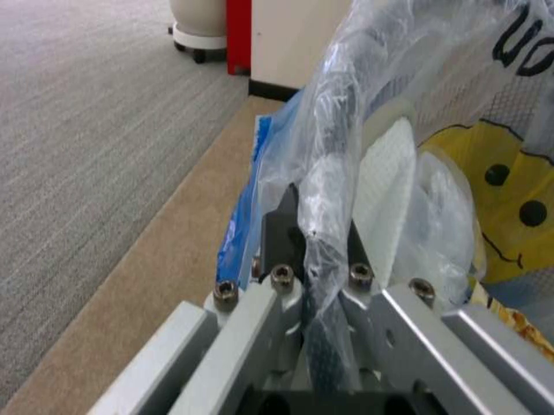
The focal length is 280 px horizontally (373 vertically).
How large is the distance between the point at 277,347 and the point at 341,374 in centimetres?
2.3

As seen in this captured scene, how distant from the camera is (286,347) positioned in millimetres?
93

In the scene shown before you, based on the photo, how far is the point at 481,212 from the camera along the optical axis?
7.93 inches

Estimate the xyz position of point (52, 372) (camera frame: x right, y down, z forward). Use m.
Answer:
(-0.332, 0.182, 0.407)

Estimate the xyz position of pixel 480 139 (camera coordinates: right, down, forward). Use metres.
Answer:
(0.132, -0.034, 0.181)

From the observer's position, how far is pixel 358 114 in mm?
114

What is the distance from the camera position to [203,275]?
0.535 meters

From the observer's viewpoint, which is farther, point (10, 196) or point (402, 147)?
point (10, 196)

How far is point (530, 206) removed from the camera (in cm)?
18.1

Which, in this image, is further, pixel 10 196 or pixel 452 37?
pixel 10 196

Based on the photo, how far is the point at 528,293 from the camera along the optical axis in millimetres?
188

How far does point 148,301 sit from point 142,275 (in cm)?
5.3

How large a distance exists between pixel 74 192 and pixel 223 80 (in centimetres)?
69.0

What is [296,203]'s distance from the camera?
0.391ft

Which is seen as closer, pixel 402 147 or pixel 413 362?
pixel 413 362

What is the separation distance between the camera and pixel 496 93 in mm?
162

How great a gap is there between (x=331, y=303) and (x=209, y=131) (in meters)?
0.866

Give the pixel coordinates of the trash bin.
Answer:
[340, 132]
